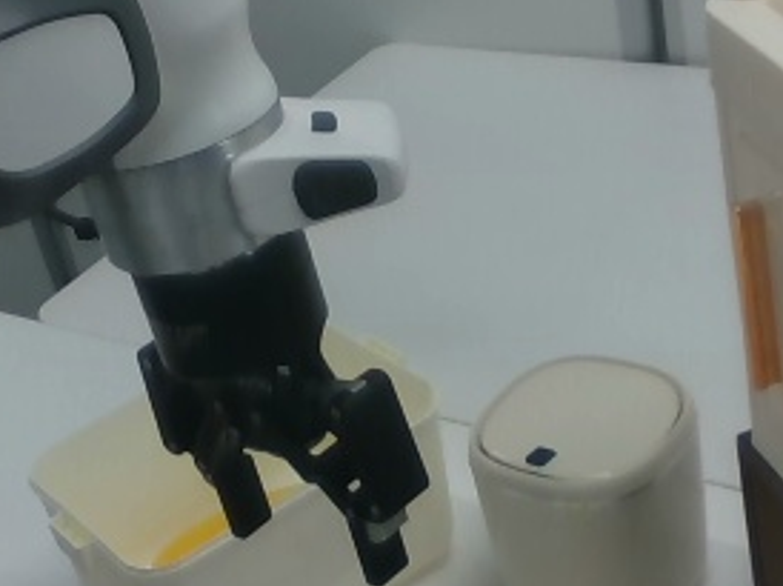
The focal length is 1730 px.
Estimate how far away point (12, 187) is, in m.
0.603
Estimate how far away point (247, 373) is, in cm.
71.4
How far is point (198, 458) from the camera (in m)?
0.808
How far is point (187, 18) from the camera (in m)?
0.643
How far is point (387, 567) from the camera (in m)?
0.753
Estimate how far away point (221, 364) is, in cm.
71.2
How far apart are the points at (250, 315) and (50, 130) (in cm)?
13.4
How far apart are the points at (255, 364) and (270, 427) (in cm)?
3.5
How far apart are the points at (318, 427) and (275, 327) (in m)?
0.058
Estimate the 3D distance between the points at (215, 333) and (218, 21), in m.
0.127
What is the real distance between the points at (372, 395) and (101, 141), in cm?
16.2
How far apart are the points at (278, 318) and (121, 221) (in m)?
0.076
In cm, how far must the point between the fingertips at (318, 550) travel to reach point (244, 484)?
5.0
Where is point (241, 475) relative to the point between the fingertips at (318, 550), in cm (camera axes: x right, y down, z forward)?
-3.7, -3.3, 1.8
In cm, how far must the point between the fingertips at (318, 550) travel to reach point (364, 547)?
5.5
